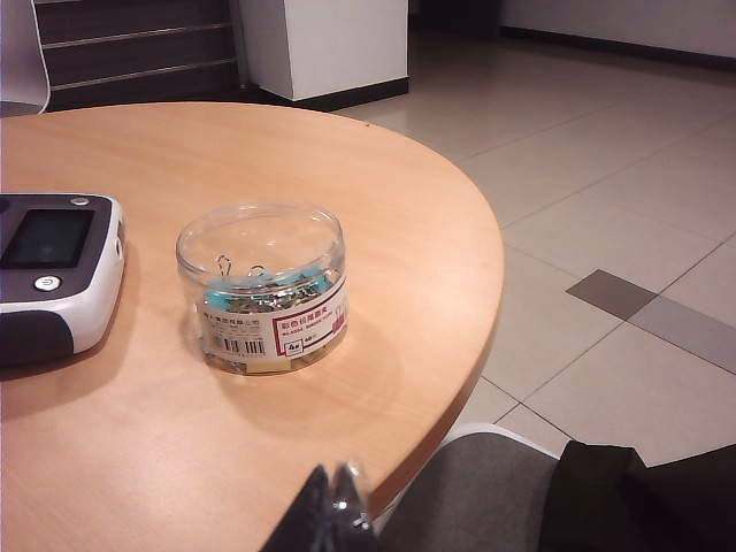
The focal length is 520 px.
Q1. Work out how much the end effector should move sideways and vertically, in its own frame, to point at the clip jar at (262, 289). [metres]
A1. left 0.055 metres, then down 0.071 metres

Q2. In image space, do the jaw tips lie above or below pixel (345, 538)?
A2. above

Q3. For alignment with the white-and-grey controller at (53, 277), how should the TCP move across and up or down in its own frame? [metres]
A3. left 0.187 metres, then down 0.084 metres

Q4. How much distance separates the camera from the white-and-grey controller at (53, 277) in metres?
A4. 0.314 metres

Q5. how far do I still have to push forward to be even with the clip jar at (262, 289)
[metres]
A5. 0.171 metres

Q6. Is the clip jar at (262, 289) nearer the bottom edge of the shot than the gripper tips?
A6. no

